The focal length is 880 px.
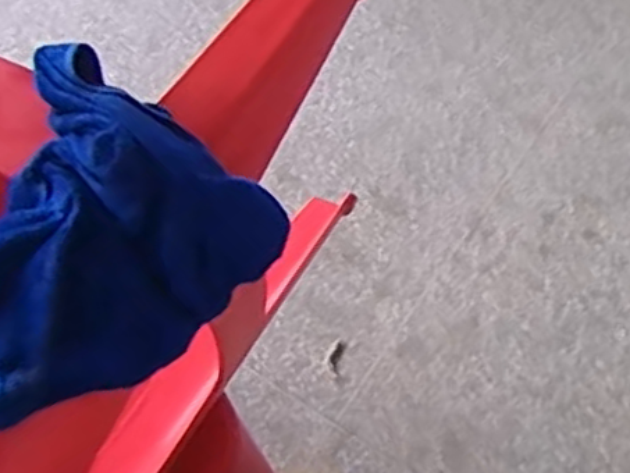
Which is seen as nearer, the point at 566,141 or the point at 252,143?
the point at 252,143

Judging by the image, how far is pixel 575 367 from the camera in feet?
4.436

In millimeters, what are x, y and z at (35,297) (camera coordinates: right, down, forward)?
(-152, 33, 481)

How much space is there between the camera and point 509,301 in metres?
1.430

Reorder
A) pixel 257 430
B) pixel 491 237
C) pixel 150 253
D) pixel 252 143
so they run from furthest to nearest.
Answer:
pixel 491 237 > pixel 257 430 > pixel 252 143 > pixel 150 253

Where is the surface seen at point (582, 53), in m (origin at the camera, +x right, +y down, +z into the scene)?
(0.518, -0.355, 1.708)

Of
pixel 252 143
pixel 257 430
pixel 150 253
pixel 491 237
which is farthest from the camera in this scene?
pixel 491 237

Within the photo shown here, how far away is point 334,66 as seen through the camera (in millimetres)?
1717

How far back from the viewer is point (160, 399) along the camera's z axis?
31.19 inches

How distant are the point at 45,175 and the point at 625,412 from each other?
3.499ft

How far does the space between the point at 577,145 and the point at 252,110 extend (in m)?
1.148

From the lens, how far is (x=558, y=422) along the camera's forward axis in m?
1.312

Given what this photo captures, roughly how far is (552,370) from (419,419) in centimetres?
22.0

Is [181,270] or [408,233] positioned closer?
[181,270]

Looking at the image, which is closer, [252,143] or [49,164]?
[49,164]

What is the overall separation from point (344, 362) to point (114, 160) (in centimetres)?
94.7

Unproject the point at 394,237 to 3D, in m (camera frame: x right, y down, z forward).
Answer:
(0.135, 0.001, 1.501)

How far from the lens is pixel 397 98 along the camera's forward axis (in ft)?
5.457

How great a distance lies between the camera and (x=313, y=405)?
1352 millimetres

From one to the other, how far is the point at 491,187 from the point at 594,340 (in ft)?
1.077

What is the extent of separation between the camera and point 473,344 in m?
1.390

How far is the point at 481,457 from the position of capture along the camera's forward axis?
4.227ft

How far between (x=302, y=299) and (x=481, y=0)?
2.515 feet
